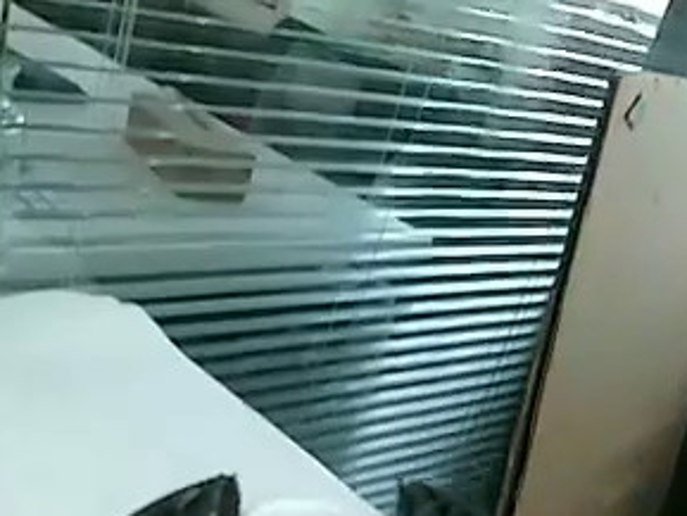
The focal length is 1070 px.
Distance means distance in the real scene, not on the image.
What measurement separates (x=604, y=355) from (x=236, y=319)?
0.438 meters

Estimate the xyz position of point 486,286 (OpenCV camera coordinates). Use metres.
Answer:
(0.147, 0.030, 1.107)

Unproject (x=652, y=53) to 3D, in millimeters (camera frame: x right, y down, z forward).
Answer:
(317, -208, 1119)

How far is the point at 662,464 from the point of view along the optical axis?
1345mm

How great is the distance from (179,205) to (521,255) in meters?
0.424

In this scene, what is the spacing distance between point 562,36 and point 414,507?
0.944m

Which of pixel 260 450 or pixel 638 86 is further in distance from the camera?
pixel 638 86

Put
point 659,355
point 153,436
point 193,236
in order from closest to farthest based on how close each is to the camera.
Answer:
point 153,436 → point 193,236 → point 659,355

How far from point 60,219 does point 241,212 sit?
0.159 metres

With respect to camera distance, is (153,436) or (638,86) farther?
(638,86)

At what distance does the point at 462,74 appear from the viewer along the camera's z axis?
3.172 ft

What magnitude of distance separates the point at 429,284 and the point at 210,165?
30.2 centimetres

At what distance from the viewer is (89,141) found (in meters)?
0.766

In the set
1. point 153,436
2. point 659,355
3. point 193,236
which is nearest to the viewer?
point 153,436

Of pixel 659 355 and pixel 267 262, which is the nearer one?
pixel 267 262

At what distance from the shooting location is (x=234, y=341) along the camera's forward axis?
0.926 meters

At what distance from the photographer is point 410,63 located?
3.030 feet

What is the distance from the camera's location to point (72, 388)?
671 millimetres

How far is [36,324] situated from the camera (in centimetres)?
73.7

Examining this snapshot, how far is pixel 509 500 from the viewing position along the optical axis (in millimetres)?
1124

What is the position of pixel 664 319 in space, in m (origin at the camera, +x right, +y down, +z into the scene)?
(0.364, 0.070, 1.215)

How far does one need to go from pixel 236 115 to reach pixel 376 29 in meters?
0.141

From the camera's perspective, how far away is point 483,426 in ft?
3.934
